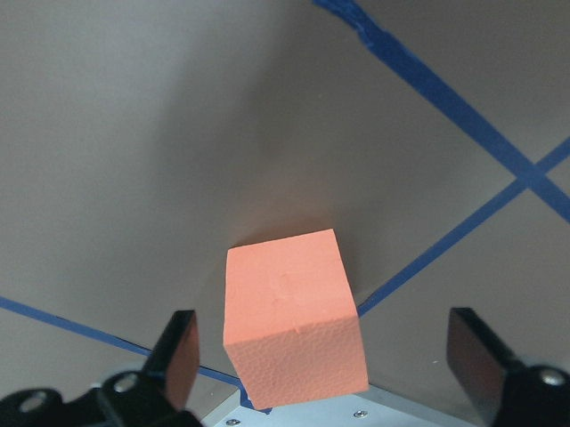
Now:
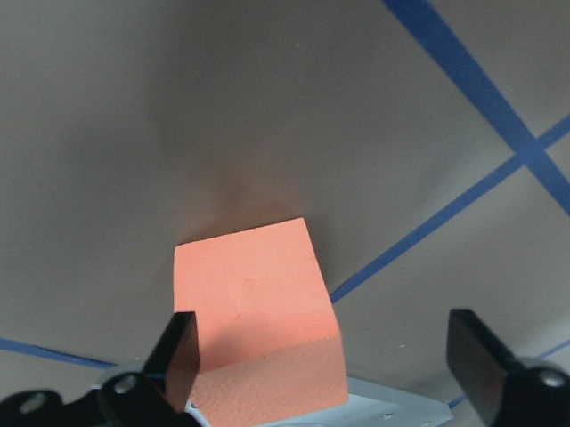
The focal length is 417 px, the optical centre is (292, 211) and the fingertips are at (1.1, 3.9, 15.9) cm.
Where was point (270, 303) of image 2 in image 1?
[302, 292]
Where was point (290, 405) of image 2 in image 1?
[317, 385]
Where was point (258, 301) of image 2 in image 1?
[292, 290]
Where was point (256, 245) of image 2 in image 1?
[293, 249]
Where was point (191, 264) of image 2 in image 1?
[240, 263]
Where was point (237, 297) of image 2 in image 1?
[275, 287]
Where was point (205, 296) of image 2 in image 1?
[250, 287]
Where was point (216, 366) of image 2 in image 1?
[256, 335]
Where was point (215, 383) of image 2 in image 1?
[254, 352]
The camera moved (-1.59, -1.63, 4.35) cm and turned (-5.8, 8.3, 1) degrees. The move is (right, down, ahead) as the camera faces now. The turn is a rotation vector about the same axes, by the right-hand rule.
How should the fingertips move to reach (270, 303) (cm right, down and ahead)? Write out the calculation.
In image 1: (302, 292)
Lens distortion: small
Corrected for the turn = (302, 292) rotated by (5.8, -8.3, -1) degrees = (243, 250)
Shift in y = 250 - 303 = -53 px
Pixels from centre = 250 - 211 = 39 px
Depth = (focal length * move down - pixels from centre * move ahead) / shift = (417 * (-1.63) - 39 * 4.35) / (-53) = (-679.71 - 169.65) / (-53) = -849.36 / (-53) = 16.0 cm
Right of the camera = (x - centre x) * depth / focal length = (270 - 292) * 16.0 / 417 = -0.8 cm
Down from the camera = (y - centre y) * depth / focal length = (303 - 211) * 16.0 / 417 = 3.5 cm
From the fingertips = (right, down, depth) - fingertips = (-0.8, 3.5, 16.0) - (1.1, 3.9, 15.9) = (-1.9, -0.4, 0.1) cm
Between the fingers? yes
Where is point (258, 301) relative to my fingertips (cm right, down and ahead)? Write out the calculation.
In image 1: (292, 290)
Lens distortion: small
Corrected for the turn = (292, 290) rotated by (5.8, -8.3, -1) degrees = (233, 248)
Shift in y = 248 - 301 = -53 px
Pixels from centre = 248 - 211 = 37 px
Depth = (focal length * move down - pixels from centre * move ahead) / shift = (417 * (-1.63) - 37 * 4.35) / (-53) = (-679.71 - 160.95) / (-53) = -840.66 / (-53) = 15.9 cm
Right of the camera = (x - centre x) * depth / focal length = (258 - 292) * 15.9 / 417 = -1.3 cm
Down from the camera = (y - centre y) * depth / focal length = (301 - 211) * 15.9 / 417 = 3.4 cm
From the fingertips = (right, down, depth) - fingertips = (-1.3, 3.4, 15.9) - (1.1, 3.9, 15.9) = (-2.4, -0.5, 0.0) cm
Between the fingers? maybe
